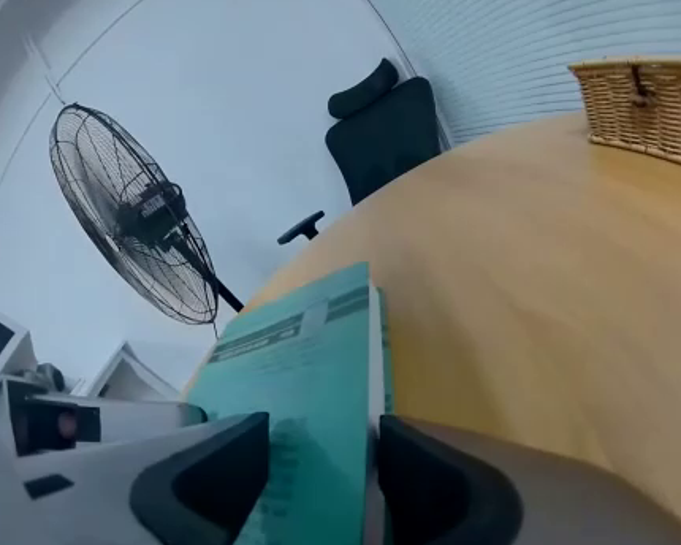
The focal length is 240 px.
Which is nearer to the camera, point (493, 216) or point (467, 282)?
point (467, 282)

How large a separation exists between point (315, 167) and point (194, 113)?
2.010 feet

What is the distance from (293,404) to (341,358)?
33mm

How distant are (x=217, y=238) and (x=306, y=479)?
1214mm

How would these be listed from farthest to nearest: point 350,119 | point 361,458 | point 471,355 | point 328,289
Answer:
point 350,119
point 328,289
point 471,355
point 361,458

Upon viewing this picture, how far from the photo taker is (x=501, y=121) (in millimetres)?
603

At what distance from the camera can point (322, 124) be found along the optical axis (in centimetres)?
101.2

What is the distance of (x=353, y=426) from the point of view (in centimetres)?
9.0

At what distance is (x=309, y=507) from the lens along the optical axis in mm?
68

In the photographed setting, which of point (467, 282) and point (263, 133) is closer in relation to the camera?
point (467, 282)

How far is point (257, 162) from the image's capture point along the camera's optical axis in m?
1.021

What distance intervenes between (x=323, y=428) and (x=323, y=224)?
3.769 ft

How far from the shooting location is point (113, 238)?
0.553 metres

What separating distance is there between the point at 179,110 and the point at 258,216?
62.3cm

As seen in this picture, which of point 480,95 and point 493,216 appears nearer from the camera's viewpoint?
point 493,216

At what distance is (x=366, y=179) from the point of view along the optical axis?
38.58 inches

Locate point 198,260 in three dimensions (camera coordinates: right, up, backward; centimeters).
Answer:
(-45.3, 4.4, -69.9)

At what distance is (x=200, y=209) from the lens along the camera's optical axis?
1035 mm

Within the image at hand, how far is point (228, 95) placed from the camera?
87.1cm

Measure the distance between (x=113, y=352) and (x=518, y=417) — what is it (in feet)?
5.976

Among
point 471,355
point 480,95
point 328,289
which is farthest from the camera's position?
point 480,95

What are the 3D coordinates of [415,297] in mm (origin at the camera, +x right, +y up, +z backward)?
(56, -18, -174)

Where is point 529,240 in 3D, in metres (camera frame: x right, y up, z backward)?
(0.140, 0.026, -0.153)
